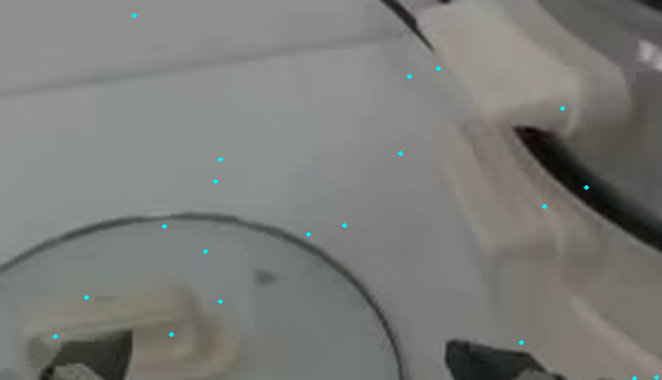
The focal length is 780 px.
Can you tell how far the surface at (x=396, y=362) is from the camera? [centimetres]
40.0
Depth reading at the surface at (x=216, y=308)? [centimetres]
43.1
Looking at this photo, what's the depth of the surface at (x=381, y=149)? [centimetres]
55.3
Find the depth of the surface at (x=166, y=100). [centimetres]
61.8
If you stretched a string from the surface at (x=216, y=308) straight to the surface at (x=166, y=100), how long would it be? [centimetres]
24.2
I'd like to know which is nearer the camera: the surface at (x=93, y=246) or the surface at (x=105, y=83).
surface at (x=93, y=246)
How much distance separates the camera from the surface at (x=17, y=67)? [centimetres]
62.7
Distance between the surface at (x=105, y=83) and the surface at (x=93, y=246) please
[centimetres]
21.8
